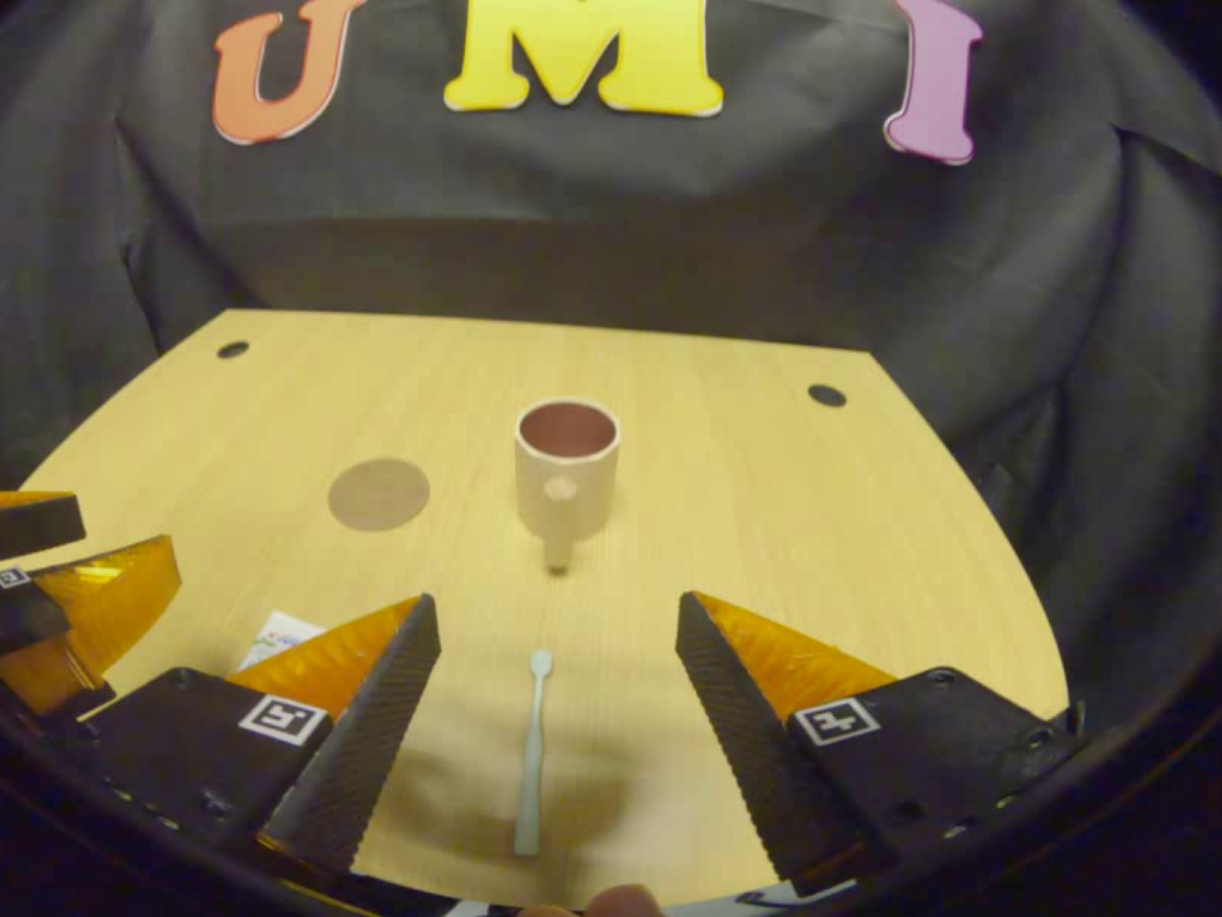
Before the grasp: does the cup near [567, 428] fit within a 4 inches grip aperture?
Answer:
yes
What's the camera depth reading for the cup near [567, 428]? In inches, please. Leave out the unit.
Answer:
15.7
